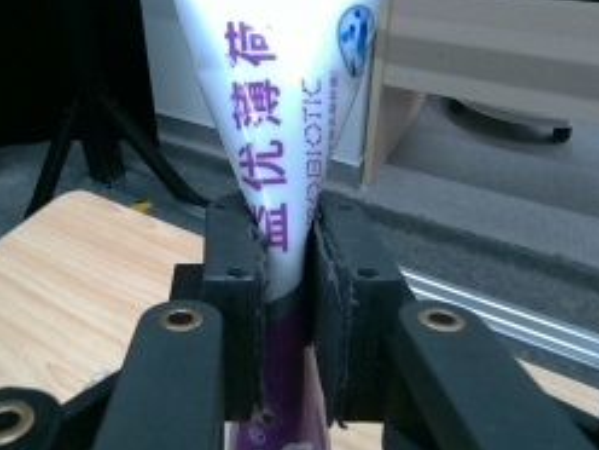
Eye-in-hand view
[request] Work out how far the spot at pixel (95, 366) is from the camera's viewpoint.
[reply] 39.4 cm.
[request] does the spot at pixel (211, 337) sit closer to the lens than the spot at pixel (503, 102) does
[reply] Yes.
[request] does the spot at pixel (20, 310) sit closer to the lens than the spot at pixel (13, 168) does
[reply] Yes.
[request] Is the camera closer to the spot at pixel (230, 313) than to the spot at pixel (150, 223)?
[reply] Yes.
